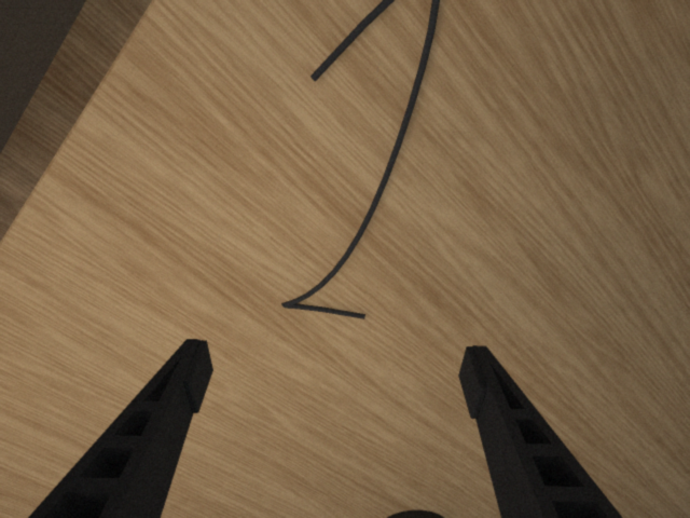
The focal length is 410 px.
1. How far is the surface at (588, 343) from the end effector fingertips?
302 millimeters
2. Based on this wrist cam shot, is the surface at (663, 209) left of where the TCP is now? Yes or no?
No
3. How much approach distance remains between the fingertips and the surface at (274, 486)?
141 millimeters
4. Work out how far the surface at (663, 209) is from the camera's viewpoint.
288 millimeters
